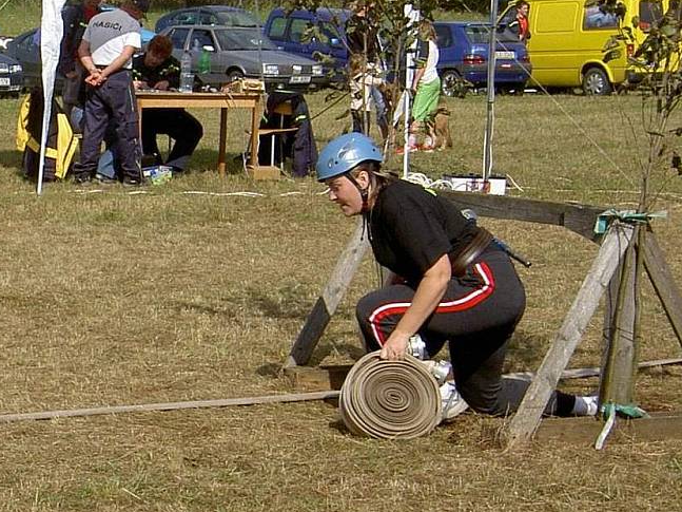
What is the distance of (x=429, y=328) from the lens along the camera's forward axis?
5.86 m

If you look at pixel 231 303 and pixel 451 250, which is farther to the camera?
pixel 231 303

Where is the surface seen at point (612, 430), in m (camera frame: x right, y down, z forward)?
(1.13, 0.72, 5.85)

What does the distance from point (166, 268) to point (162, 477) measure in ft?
15.5

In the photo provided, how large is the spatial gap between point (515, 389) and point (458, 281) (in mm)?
681

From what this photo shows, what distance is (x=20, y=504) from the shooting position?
16.8ft

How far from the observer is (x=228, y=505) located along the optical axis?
5.10 meters

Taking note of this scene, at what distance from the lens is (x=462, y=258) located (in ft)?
19.3

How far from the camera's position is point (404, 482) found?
533cm

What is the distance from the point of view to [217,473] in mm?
5482

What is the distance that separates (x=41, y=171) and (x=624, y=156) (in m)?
7.59

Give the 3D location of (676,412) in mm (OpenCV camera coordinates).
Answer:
(1493, 695, 6263)

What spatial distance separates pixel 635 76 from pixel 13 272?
5.14 metres

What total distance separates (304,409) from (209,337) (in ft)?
5.20

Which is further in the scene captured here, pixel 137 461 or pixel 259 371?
pixel 259 371

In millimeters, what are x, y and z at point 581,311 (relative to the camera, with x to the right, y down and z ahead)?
(965, 224, 5654)

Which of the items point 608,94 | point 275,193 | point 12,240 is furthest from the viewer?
point 608,94

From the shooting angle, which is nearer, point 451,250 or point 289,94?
point 451,250

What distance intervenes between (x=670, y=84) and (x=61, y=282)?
4862 mm

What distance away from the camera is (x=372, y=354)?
588 cm

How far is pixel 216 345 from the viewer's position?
774 cm

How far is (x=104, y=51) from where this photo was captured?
43.1 ft

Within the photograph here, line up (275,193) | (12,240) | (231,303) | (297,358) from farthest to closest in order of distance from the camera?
(275,193) > (12,240) > (231,303) > (297,358)
